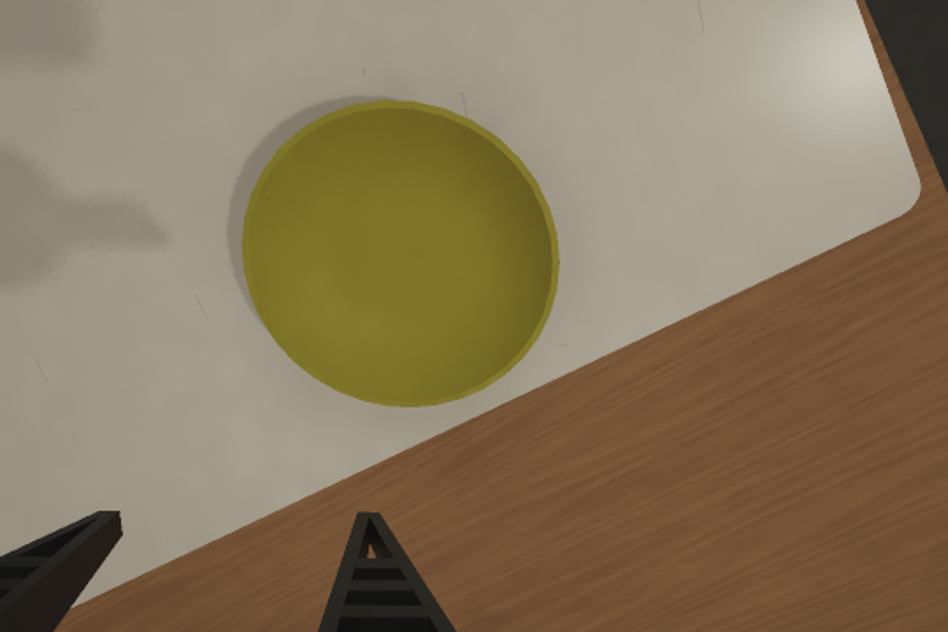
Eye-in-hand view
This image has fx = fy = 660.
**Question:** Can you tell me how I should move the hand, sideways, vertically and forward or back, to get to the bowl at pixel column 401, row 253, in m?
**Answer:** 0.013 right, 0.016 up and 0.204 forward

**Question:** Report the depth value at pixel column 320, row 495. In m, please.
**Answer:** 0.371

